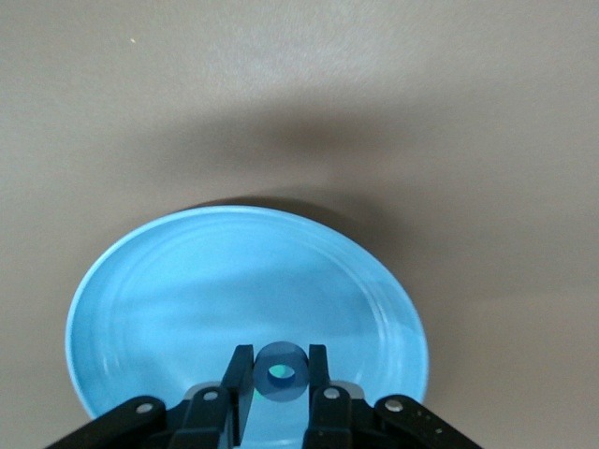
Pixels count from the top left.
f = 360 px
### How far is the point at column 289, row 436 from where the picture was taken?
Seen from the camera, the point at column 289, row 436 lies at a depth of 231 millimetres.

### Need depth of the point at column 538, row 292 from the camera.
Relative to the camera, the point at column 538, row 292 sits at a depth of 202 millimetres.

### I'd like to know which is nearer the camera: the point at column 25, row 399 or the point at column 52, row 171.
Of the point at column 25, row 399 and the point at column 52, row 171, the shallower in depth is the point at column 52, row 171.

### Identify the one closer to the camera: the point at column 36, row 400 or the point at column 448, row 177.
When the point at column 36, row 400 and the point at column 448, row 177 are compared by distance to the camera, the closer is the point at column 448, row 177.

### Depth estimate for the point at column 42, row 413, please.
The distance between the lens and the point at column 42, row 413 is 244 millimetres.

